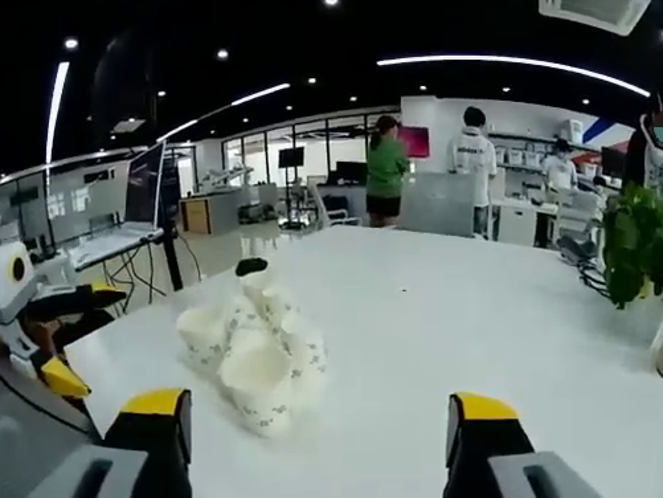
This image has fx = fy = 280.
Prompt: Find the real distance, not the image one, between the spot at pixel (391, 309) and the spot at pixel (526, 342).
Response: About 10.8 inches

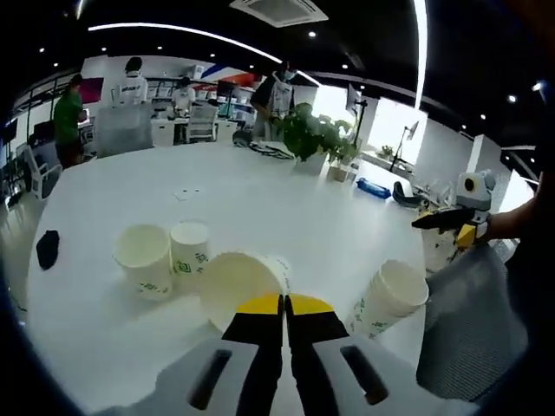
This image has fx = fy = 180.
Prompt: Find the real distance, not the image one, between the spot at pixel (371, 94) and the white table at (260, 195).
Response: About 238.1 inches

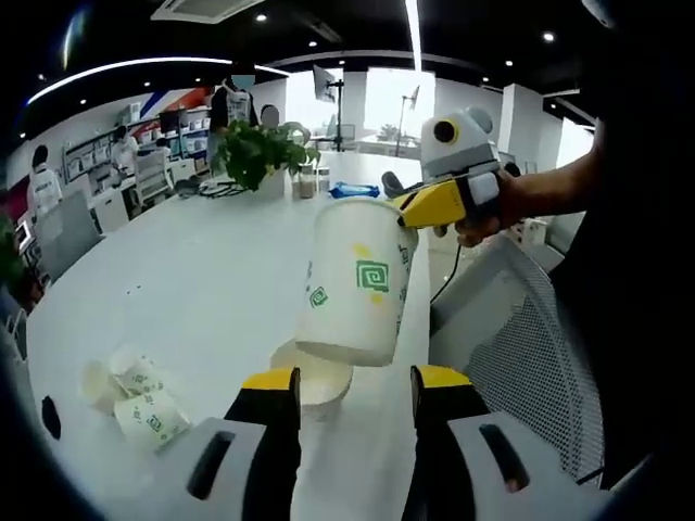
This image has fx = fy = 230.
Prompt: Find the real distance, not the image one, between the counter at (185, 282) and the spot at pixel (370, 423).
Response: About 17.2 inches

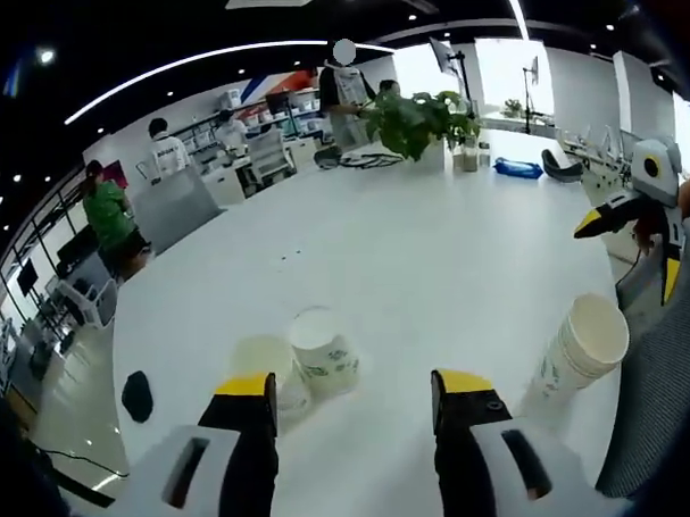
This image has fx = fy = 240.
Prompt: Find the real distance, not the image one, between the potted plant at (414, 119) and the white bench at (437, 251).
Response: About 17.7 inches

